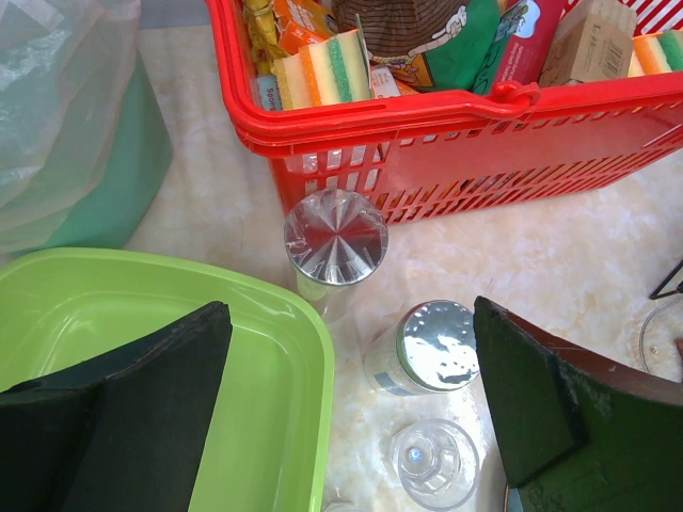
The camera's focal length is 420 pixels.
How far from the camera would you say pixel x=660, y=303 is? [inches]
18.0 in
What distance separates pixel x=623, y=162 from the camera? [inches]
16.0 in
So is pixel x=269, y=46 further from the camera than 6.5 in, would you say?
Yes
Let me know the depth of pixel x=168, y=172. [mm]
441 mm
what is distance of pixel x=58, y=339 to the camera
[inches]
14.4 in
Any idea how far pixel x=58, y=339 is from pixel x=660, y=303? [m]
0.611 m
